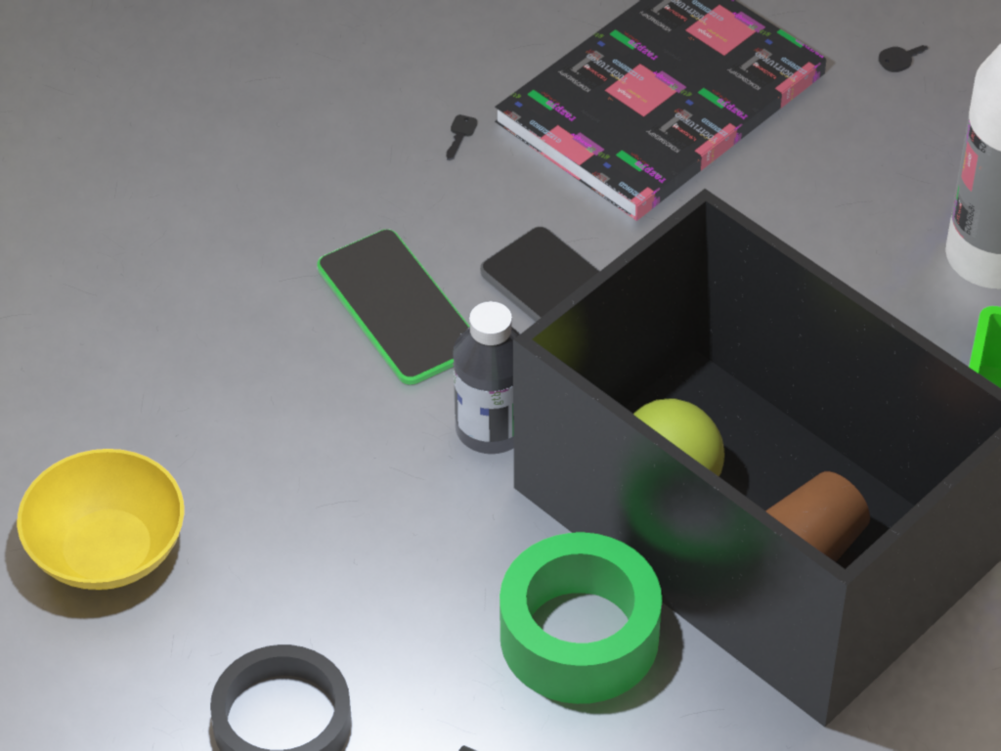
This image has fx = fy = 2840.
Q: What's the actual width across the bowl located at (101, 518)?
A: 0.4 feet
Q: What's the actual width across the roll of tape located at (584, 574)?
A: 0.4 feet
